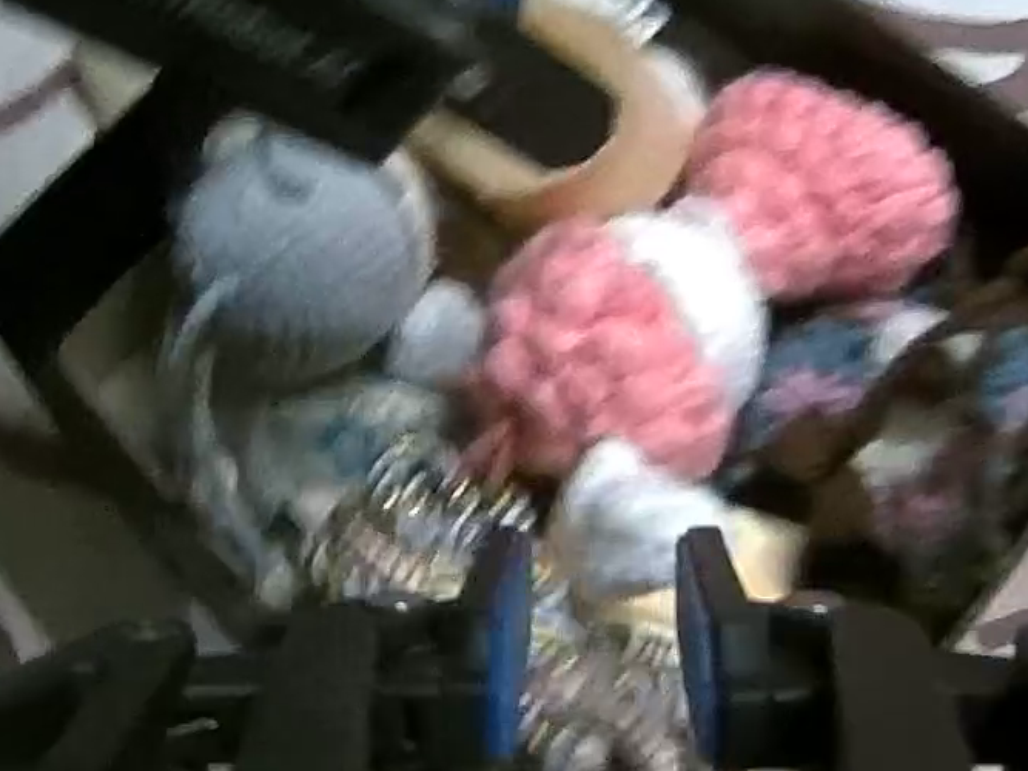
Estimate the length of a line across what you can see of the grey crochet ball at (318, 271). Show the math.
Physical size ≈ 4.8 cm
Edge pixels: (174, 230), (417, 300)
Apparent size = sqrt((417 - 174)^2 + (300 - 230)^2) = 253 px
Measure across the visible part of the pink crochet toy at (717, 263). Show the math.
Physical size ≈ 9.8 cm
Edge pixels: (502, 469), (882, 107)
Apparent size = sqrt((882 - 502)^2 + (469 - 107)^2) = 525 px
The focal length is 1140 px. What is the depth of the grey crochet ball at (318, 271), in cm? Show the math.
Depth = focal length * physical size / apparent size = 1140 * 4.8 / 253 = 21.6 cm
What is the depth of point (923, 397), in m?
0.191
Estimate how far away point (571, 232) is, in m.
0.199
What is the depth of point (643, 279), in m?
0.188
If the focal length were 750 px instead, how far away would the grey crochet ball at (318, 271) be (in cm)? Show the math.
Depth = focal length * physical size / apparent size = 750 * 4.8 / 253 = 14.2 cm
